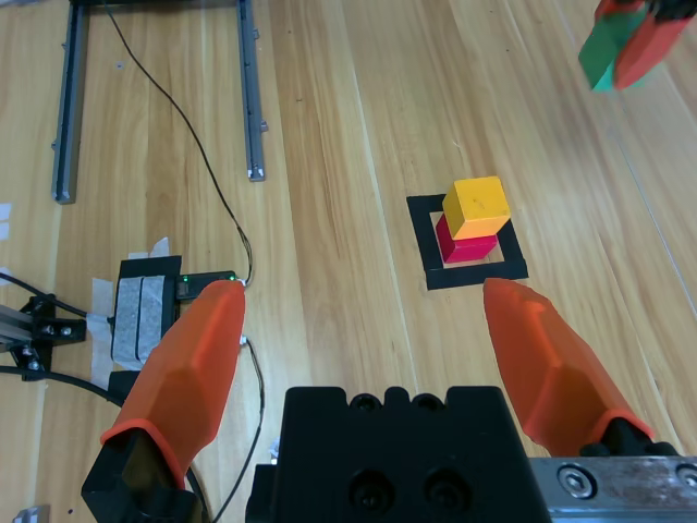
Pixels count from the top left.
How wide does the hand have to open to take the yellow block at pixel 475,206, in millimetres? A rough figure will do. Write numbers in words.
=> fifty-two millimetres
